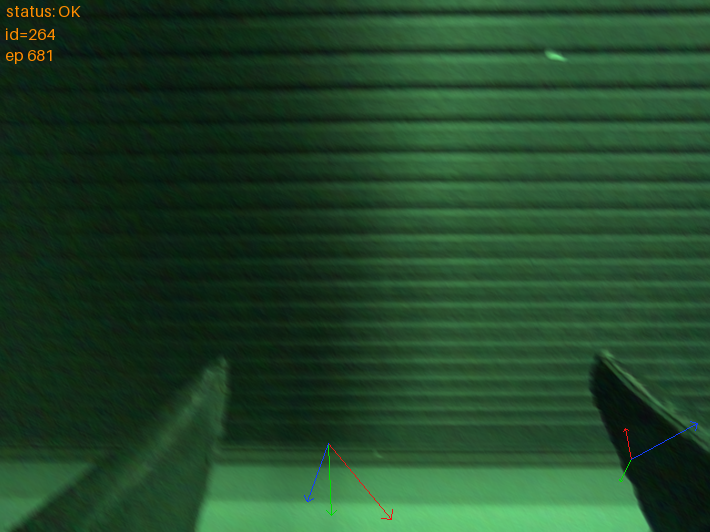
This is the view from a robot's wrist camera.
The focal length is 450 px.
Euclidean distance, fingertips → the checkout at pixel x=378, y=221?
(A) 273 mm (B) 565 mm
A
